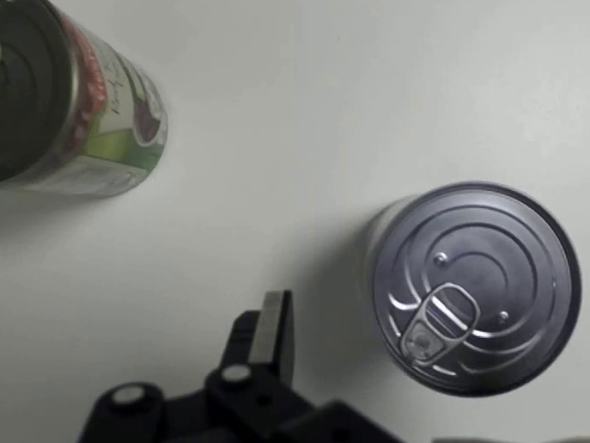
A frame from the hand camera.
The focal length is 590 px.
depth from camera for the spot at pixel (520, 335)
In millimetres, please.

173 millimetres

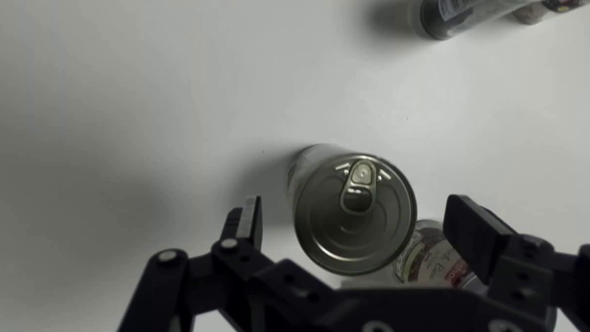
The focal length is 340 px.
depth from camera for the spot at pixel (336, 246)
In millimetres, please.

151 millimetres

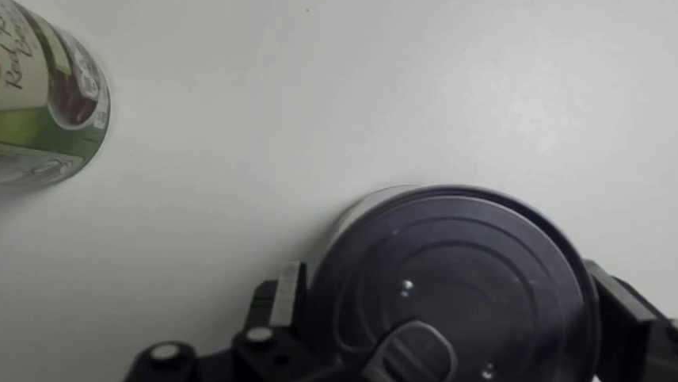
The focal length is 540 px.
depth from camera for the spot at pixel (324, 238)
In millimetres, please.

245 millimetres

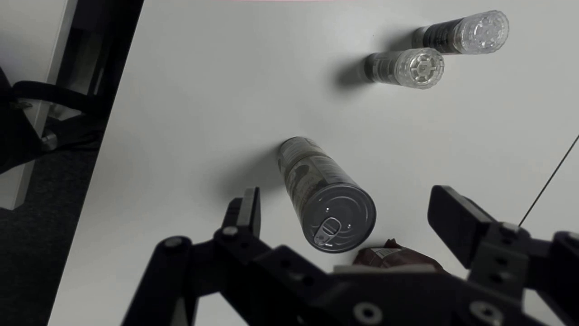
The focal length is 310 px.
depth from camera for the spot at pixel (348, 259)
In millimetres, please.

570 millimetres

